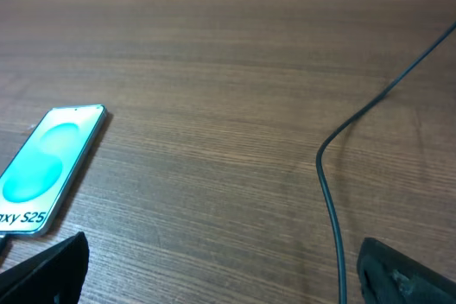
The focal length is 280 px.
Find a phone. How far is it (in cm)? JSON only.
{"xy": [17, 208], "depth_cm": 21.4}
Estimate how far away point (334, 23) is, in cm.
38.8
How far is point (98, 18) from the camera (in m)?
0.482
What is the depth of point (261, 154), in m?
0.240
